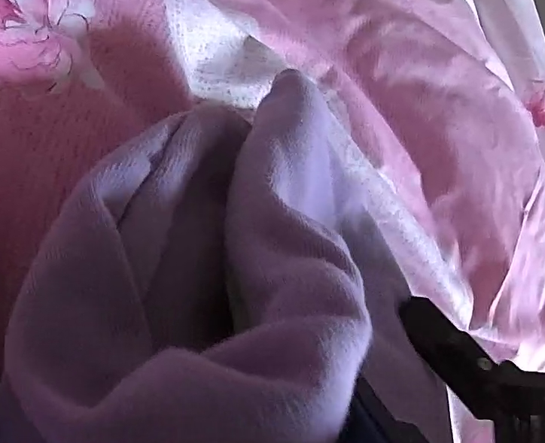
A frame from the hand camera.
camera-to-spot at pixel x=338, y=23 distance:
14.2in
depth at the spot at pixel x=353, y=351:
3.5in
depth reading for the spot at pixel x=450, y=245:
14.0in
